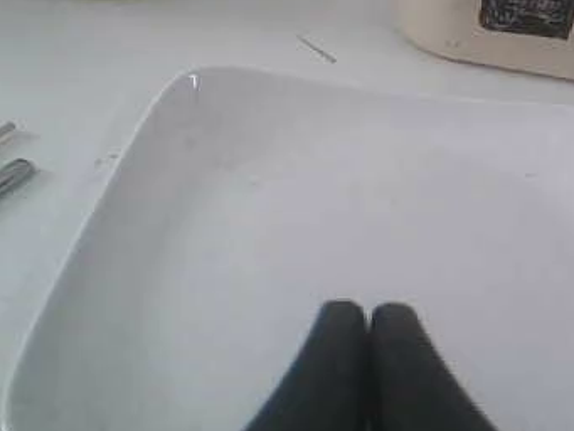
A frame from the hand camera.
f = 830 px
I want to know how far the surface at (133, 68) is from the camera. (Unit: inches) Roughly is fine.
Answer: Approximately 19 in.
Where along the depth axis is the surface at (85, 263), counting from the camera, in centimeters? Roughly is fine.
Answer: Approximately 36 cm.
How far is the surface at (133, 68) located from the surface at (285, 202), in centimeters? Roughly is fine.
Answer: Approximately 15 cm.
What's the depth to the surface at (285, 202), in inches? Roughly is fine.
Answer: Approximately 16 in.
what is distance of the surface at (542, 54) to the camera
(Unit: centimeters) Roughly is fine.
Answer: Approximately 48 cm.
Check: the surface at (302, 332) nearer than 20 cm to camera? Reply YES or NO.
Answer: NO.
